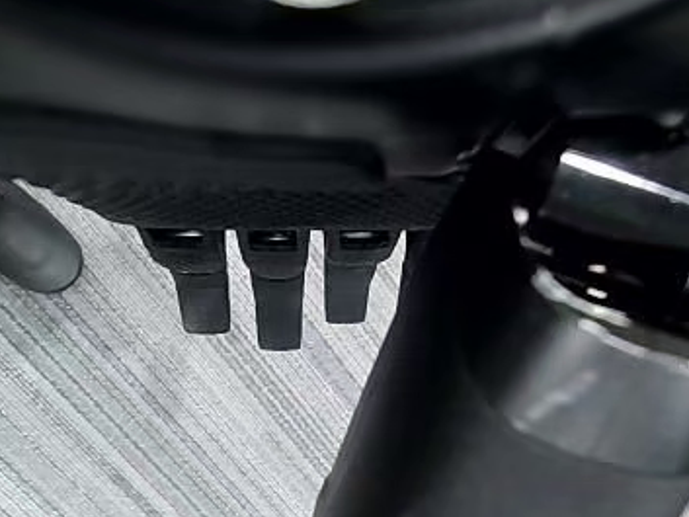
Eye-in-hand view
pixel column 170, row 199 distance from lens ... 0.084 m
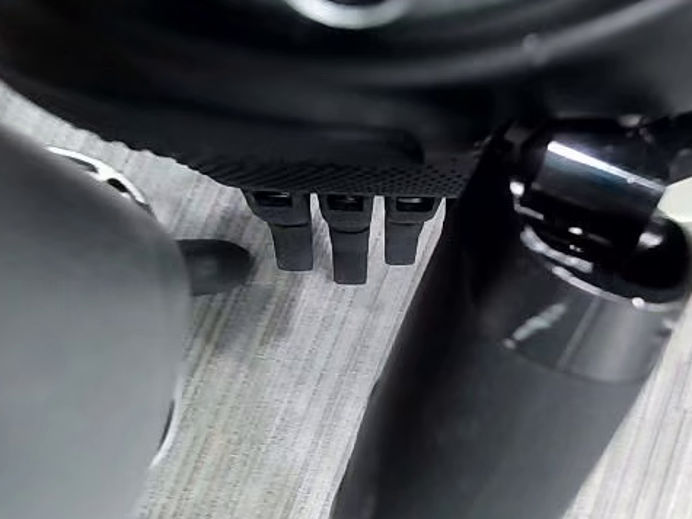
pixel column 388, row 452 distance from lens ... 0.085 m
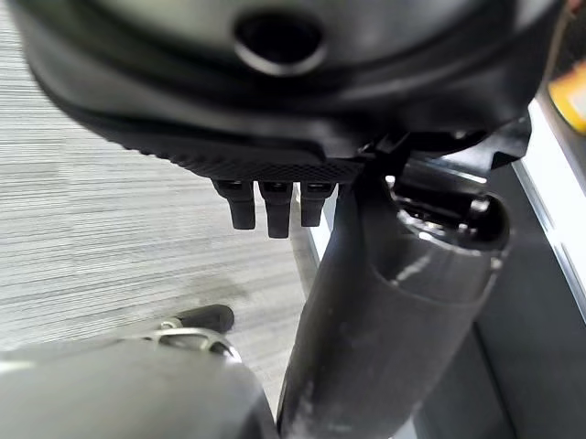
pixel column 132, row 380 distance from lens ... 0.169 m
